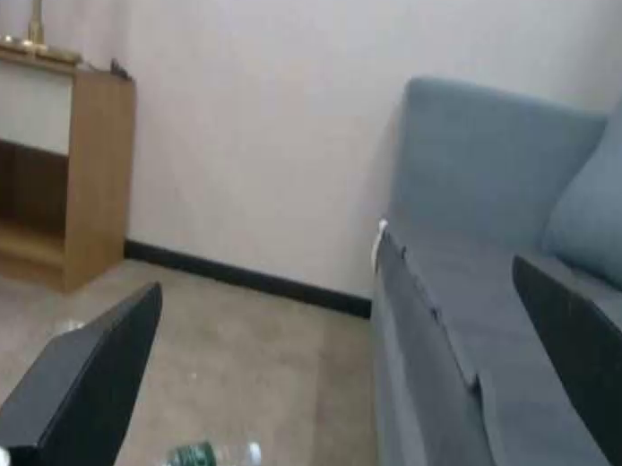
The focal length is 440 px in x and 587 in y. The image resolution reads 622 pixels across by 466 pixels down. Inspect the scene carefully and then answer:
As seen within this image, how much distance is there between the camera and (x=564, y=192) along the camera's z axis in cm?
108.5

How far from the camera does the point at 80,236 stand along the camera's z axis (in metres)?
1.173

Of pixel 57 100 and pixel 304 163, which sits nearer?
pixel 57 100

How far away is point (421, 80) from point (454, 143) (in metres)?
0.158

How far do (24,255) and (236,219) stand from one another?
588mm

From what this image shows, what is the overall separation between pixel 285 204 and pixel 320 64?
341mm

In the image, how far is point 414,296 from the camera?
0.586 m

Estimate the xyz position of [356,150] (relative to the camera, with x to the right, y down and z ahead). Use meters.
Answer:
(0.139, -0.191, 1.362)

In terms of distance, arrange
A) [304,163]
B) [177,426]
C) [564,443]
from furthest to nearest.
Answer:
1. [304,163]
2. [177,426]
3. [564,443]

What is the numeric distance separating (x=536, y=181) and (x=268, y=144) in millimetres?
760

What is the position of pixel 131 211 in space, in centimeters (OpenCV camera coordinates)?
(-59.1, -5.4, 144.0)

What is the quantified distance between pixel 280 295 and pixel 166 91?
60.5cm

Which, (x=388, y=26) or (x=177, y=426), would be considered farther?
(x=388, y=26)

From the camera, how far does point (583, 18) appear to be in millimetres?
1263

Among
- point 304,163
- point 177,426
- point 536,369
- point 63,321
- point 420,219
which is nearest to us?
point 536,369

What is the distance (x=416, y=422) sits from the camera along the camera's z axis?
1.543 feet

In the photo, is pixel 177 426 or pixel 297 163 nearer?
pixel 177 426

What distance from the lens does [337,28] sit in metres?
1.317

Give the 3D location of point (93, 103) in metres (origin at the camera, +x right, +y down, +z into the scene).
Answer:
(-0.574, -0.257, 1.151)

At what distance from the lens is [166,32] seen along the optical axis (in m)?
1.356

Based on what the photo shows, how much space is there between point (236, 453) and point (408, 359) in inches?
14.51

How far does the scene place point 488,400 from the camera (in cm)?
33.0

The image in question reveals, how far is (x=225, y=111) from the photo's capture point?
1.376m
